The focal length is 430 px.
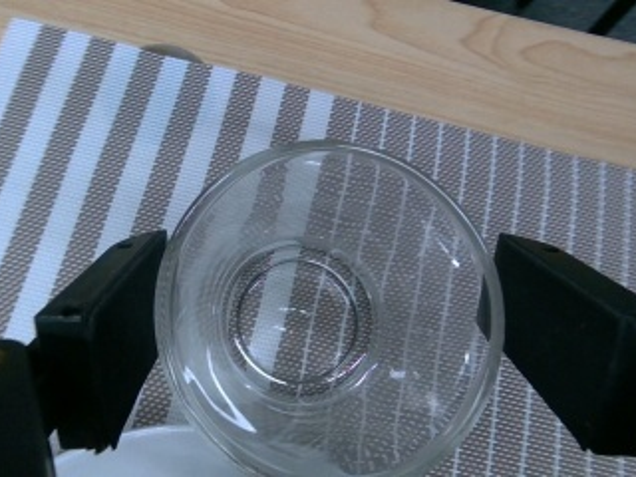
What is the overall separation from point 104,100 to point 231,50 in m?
0.061

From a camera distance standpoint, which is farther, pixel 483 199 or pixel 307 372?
pixel 483 199

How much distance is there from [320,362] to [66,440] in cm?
10.2

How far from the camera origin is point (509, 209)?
0.194 meters

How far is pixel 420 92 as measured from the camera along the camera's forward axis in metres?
0.202

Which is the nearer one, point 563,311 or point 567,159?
point 563,311

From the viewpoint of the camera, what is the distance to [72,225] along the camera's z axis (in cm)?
16.7

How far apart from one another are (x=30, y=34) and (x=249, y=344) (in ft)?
0.552

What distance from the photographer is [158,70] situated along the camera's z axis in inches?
7.37

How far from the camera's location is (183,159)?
0.588 feet

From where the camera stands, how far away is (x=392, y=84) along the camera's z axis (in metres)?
0.201

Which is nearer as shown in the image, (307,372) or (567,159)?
(307,372)

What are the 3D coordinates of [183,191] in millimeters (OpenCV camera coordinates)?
(-56, -19, 176)

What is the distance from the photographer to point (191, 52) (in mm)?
191

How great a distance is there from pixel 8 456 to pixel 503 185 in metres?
0.196

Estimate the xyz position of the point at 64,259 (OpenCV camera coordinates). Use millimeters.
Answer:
(-100, 8, 163)

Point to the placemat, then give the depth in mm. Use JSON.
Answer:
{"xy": [64, 150], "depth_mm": 173}

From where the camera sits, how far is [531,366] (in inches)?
3.53
